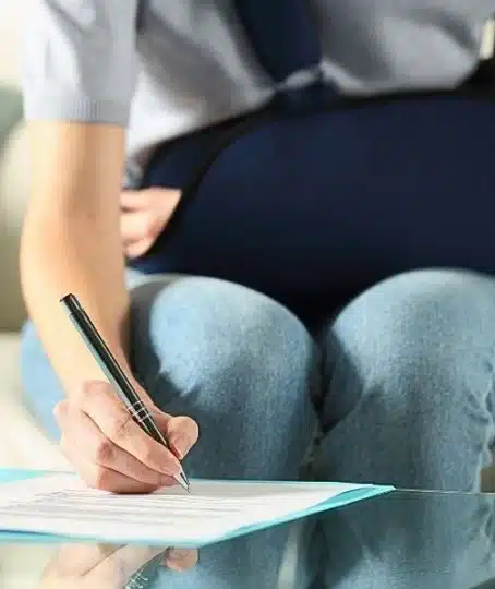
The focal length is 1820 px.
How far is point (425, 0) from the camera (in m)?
1.340
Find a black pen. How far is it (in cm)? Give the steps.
Location: (117, 375)
Edge pixels: (64, 297), (189, 491)
Apparent size = sqrt((189 - 64)^2 + (491 - 297)^2) = 231 px
Real size: about 13.0 cm
Distance = focal length * real size / apparent size = 1820 * 13.0 / 231 = 102.4 cm
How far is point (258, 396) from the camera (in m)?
1.090
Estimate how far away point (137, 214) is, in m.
1.332
